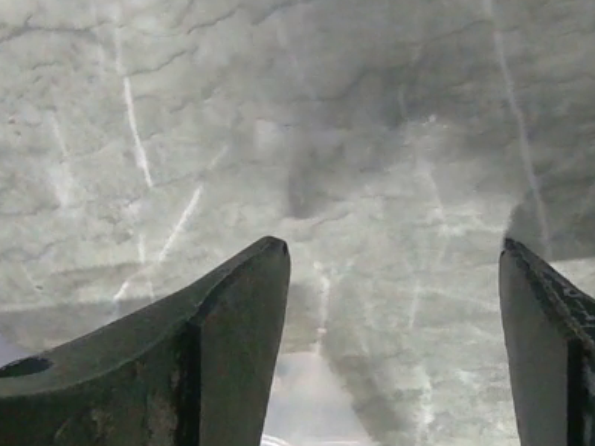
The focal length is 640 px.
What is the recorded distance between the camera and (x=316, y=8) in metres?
0.125

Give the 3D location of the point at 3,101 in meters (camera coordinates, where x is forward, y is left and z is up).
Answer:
(0.174, 0.072, 0.031)

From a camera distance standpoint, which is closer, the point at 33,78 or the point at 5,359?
the point at 33,78

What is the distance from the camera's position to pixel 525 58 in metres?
0.115

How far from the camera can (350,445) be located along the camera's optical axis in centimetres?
21.4

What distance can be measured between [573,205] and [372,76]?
0.169ft

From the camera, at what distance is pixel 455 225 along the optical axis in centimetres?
14.6

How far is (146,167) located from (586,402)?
0.127m

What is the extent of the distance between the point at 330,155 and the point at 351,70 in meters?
0.023

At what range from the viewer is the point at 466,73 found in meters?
0.122

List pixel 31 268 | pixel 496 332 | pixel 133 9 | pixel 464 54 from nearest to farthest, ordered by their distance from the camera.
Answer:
pixel 464 54 < pixel 133 9 < pixel 496 332 < pixel 31 268

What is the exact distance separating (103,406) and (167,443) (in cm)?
1.9

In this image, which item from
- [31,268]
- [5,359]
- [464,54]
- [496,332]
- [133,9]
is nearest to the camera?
[464,54]

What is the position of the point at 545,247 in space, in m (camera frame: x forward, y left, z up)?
(0.141, -0.057, -0.006)

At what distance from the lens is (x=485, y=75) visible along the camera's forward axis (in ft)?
0.395

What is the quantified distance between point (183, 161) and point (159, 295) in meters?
0.054

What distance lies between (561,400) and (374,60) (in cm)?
7.5

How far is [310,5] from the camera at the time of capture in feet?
0.412

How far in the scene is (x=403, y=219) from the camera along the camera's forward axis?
0.495 feet

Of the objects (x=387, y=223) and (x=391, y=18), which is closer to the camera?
(x=391, y=18)

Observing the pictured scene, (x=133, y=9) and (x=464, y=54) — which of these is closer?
(x=464, y=54)

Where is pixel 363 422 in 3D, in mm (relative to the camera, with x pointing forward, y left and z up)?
(208, -22, -63)

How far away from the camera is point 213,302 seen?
10.5cm
